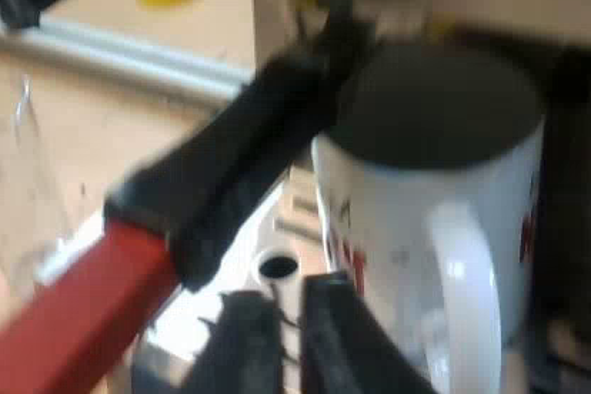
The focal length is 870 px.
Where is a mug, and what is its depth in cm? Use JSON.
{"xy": [427, 164], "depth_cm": 28.2}
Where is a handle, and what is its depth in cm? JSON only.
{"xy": [463, 340], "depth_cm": 25.7}
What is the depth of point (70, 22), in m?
0.719
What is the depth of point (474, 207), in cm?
28.5
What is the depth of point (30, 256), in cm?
46.1
